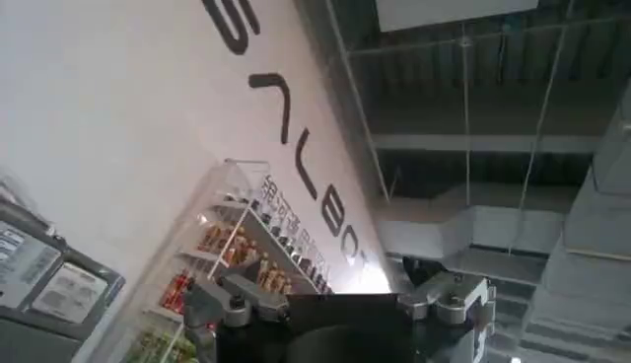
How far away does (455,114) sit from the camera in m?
3.695

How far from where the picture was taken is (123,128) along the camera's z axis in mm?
1532

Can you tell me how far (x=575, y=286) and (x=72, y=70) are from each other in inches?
222.30

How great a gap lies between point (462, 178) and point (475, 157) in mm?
515

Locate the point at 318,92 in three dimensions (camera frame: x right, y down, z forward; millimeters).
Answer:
(-4, -909, 3111)

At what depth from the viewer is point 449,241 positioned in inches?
184.51

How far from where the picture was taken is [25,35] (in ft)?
3.905

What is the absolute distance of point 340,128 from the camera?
360.9 centimetres

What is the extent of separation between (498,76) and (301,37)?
7.220ft

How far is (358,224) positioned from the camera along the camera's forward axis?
171.45 inches

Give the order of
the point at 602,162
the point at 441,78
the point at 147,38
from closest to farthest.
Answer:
the point at 147,38 < the point at 602,162 < the point at 441,78

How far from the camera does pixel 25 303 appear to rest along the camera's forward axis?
0.558 meters

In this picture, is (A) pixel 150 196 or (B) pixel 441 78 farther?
(B) pixel 441 78

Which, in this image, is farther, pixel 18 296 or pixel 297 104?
pixel 297 104

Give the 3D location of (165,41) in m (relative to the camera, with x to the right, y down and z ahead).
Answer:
(-0.795, -0.751, 1.669)

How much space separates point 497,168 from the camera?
167.12 inches

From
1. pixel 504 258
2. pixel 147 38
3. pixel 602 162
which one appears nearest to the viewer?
pixel 147 38

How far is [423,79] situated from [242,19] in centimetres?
245.7

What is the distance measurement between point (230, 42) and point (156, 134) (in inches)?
31.60

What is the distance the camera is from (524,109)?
335.9 cm

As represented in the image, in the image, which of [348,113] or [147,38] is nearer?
[147,38]

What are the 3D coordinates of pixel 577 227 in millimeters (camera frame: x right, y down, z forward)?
(2666, 408, 3336)

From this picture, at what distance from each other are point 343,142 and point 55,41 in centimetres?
278.4
